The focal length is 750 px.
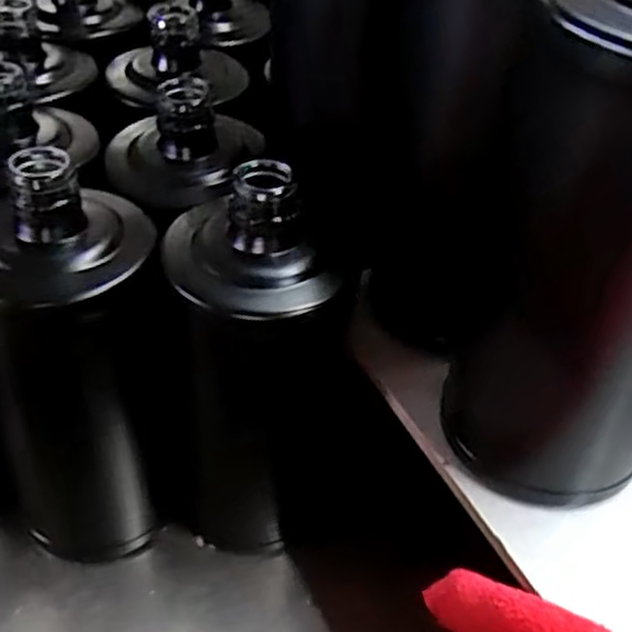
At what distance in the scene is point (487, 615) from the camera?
257 millimetres

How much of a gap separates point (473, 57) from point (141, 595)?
0.913ft

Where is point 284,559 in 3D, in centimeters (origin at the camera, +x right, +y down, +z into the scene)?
(-1.7, 12.6, 37.7)

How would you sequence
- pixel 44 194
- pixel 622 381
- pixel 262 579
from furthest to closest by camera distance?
1. pixel 262 579
2. pixel 44 194
3. pixel 622 381

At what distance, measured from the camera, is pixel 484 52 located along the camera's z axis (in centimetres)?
25.5

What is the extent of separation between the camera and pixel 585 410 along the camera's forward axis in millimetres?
255

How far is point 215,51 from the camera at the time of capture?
0.455m

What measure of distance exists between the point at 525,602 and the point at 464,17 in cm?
19.9

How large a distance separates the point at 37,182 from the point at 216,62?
0.707 feet

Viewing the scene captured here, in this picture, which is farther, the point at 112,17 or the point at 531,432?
the point at 112,17

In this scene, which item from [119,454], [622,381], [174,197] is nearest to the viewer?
[622,381]

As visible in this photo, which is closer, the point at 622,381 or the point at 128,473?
the point at 622,381

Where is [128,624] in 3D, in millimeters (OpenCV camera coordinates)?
(-89, 146, 342)

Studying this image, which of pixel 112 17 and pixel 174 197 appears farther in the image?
pixel 112 17

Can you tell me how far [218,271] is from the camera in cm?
28.8

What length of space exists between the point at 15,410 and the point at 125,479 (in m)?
0.080

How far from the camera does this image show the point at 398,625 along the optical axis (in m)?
0.350

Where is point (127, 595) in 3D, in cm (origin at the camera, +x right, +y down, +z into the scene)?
(-9.2, 13.6, 35.4)

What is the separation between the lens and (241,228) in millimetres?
283

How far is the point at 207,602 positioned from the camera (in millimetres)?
356

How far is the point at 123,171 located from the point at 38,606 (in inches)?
8.24

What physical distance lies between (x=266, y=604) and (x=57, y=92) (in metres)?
0.280

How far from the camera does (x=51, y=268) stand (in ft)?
0.906
